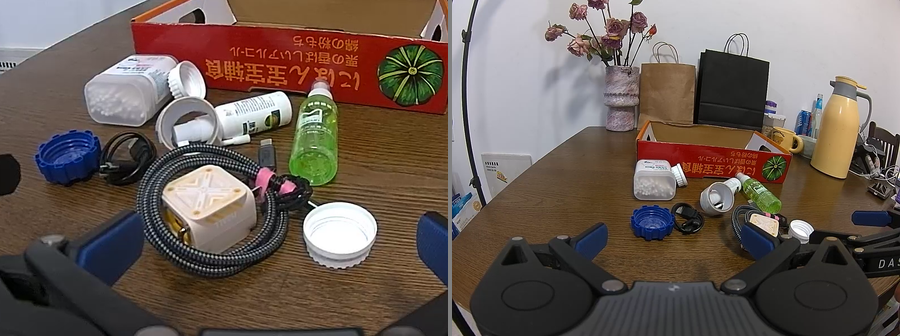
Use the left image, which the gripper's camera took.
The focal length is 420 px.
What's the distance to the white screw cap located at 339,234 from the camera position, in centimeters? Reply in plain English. Measured from the camera, the white screw cap located at 339,234 is 22.2 cm away.
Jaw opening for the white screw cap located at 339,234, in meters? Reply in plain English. To grasp the white screw cap located at 339,234, the gripper must open about 0.041 m.
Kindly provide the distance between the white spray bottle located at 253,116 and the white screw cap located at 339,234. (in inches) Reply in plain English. The real-world distance between the white spray bottle located at 253,116 and the white screw cap located at 339,234 is approximately 5.4 in.
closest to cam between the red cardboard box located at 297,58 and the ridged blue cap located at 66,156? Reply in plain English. In this photo, of the red cardboard box located at 297,58 and the ridged blue cap located at 66,156, the one closer to the camera is the ridged blue cap.
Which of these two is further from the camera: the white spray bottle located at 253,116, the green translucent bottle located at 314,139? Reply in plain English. Checking the white spray bottle located at 253,116 against the green translucent bottle located at 314,139, the farther from the camera turns out to be the white spray bottle.
